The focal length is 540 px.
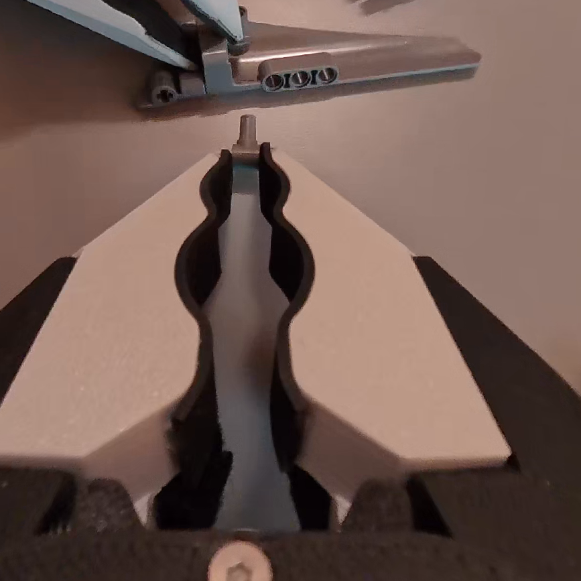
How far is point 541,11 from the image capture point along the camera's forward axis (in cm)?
17.0

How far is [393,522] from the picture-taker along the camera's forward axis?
0.06 metres

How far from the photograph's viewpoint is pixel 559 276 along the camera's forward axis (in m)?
0.16

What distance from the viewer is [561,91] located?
16.8 centimetres

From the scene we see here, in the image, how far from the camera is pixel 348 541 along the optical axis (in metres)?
0.06

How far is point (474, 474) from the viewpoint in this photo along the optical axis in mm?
69
